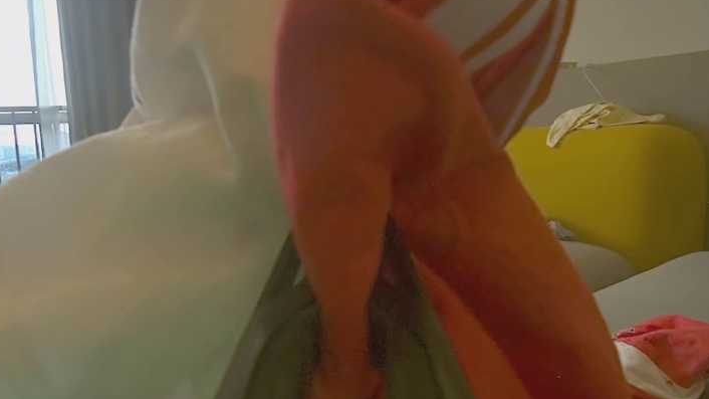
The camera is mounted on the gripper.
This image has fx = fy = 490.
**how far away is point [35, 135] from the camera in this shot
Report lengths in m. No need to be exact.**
3.06

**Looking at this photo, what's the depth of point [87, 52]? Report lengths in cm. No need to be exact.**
310

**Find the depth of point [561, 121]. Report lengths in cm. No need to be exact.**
154

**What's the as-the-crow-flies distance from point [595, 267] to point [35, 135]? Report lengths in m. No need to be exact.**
3.24

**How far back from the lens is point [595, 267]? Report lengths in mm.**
1154

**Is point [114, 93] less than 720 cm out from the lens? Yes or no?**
Yes

